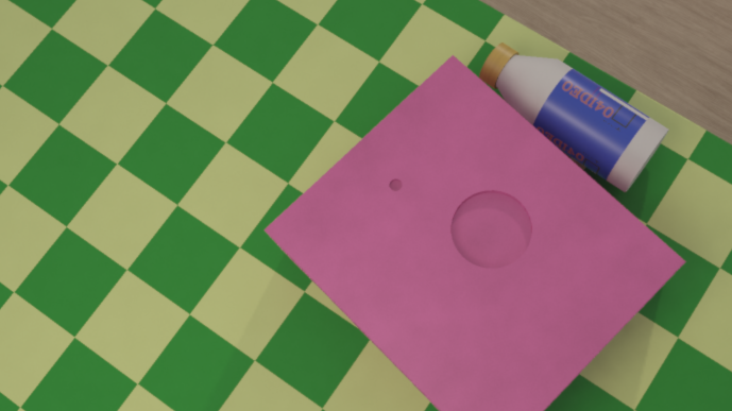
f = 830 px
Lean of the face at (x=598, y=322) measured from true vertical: 90°
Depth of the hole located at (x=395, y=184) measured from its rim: 0.003 m
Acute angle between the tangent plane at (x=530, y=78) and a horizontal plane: 28°
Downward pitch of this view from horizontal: 72°
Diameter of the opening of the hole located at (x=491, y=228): 0.050 m
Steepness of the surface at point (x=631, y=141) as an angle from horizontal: 11°
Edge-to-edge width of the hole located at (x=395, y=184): 0.008 m
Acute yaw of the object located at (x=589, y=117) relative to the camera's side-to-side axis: 38°
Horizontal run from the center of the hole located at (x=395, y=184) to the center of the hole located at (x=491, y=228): 0.067 m
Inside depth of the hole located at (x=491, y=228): 0.005 m
